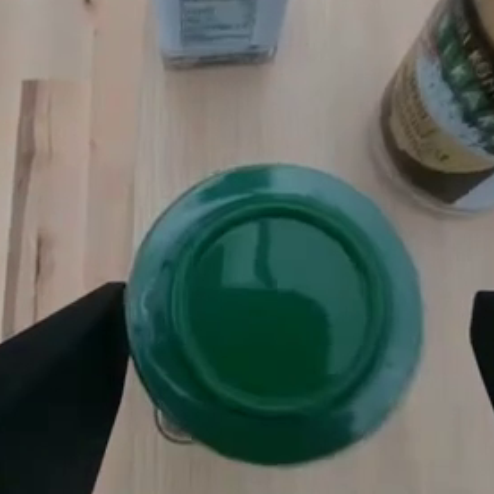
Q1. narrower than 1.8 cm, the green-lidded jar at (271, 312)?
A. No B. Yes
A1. A

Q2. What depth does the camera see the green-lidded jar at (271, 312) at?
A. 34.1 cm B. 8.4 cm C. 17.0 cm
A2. B

